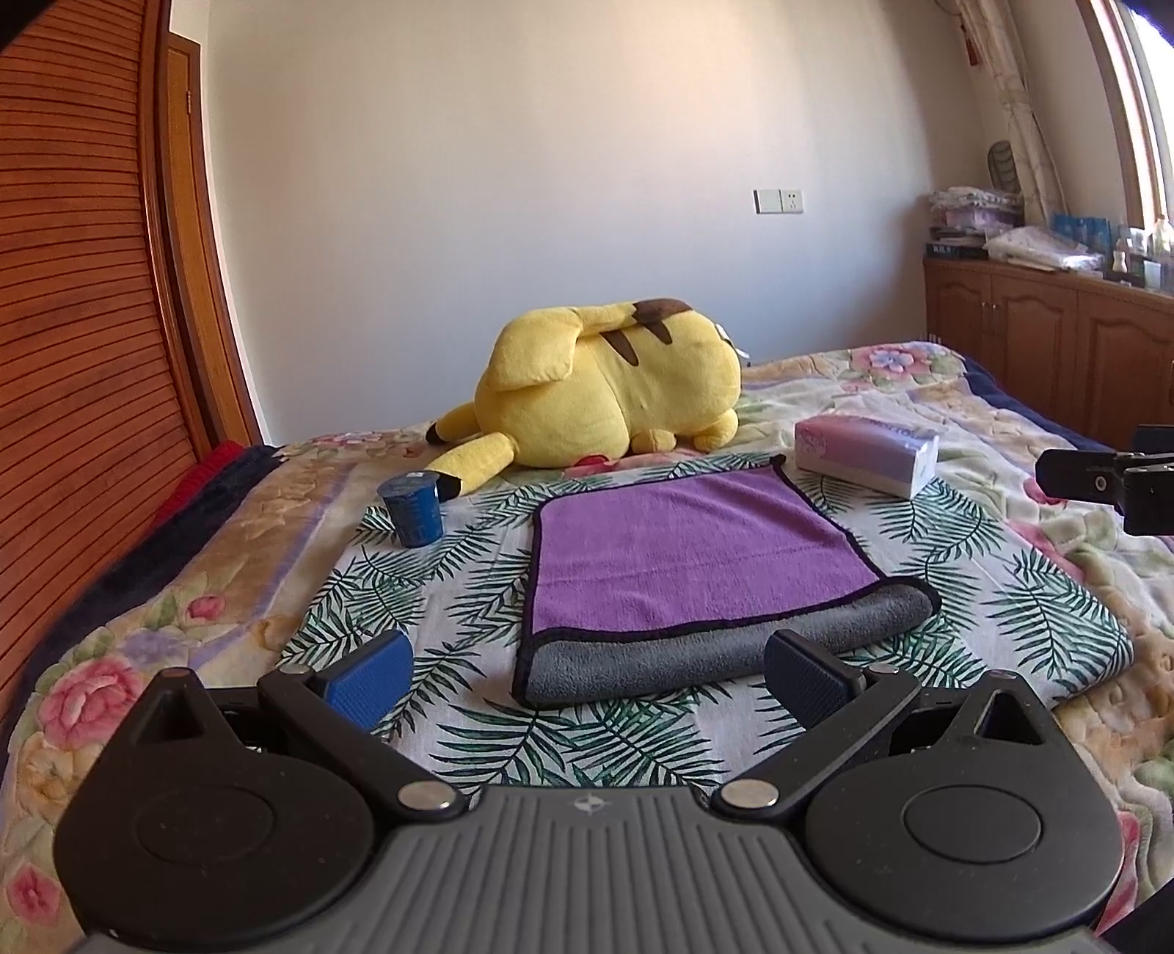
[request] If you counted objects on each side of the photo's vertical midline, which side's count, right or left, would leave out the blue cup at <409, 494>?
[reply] right
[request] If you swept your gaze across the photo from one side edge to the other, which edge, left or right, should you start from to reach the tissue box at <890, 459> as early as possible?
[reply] right
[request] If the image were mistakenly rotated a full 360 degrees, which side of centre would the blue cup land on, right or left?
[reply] left
